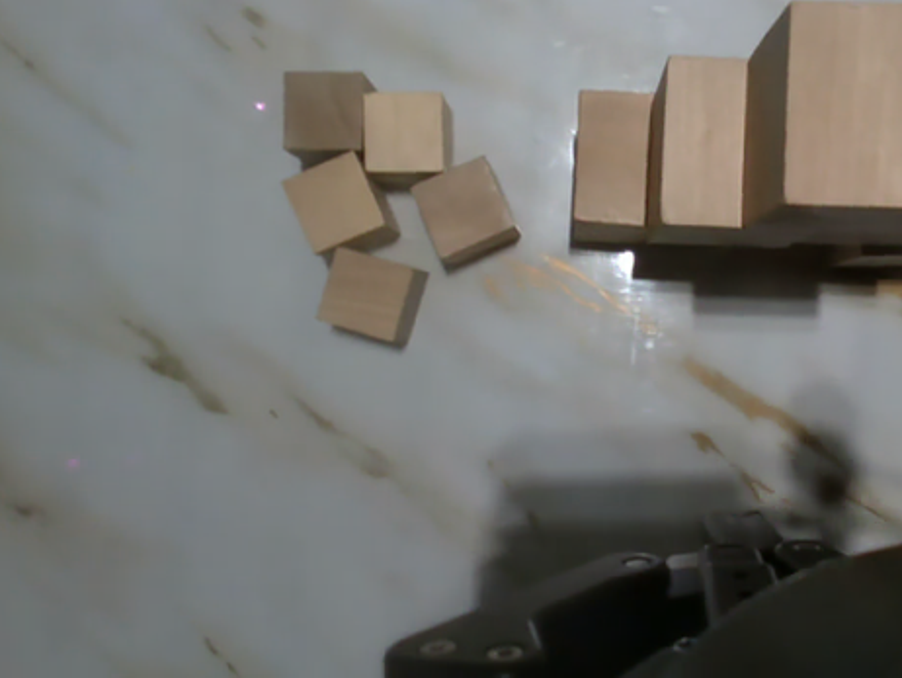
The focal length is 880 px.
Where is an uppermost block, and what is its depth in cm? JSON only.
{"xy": [323, 92], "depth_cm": 32.8}
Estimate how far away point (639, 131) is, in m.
0.309
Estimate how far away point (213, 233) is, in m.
0.356
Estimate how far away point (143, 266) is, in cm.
35.5
